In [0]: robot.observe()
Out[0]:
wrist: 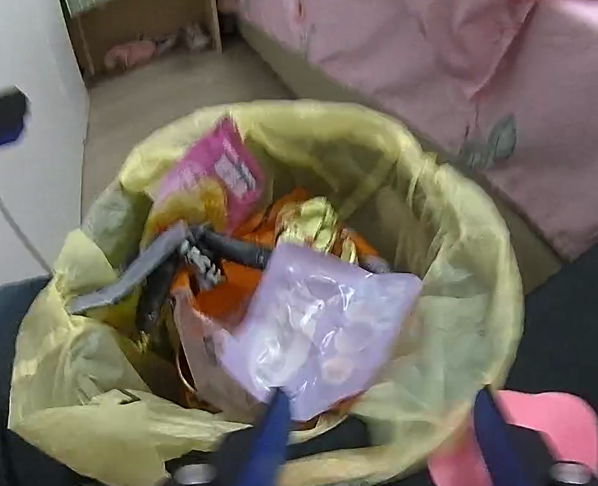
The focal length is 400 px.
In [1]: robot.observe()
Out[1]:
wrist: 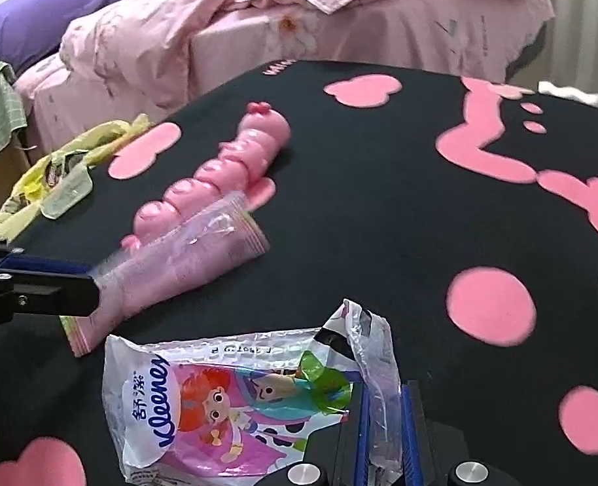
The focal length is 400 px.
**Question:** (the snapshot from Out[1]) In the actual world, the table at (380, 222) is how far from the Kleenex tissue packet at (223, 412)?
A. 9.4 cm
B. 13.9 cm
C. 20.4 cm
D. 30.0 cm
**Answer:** B

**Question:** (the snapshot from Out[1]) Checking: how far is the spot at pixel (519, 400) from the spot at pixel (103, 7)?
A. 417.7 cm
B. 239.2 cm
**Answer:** B

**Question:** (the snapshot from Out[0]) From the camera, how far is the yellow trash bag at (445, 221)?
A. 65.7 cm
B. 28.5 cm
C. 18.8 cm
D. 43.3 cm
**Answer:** C

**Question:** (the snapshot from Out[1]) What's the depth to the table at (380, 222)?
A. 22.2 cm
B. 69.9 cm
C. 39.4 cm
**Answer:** A

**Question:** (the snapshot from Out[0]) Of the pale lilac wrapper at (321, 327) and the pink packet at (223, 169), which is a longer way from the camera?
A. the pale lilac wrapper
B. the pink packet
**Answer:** B

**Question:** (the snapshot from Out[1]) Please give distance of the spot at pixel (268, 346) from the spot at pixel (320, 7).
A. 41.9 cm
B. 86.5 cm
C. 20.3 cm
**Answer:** A

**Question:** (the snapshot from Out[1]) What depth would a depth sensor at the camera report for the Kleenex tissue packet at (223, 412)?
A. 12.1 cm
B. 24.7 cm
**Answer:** A

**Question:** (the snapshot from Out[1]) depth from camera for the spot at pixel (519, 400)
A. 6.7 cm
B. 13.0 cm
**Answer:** B

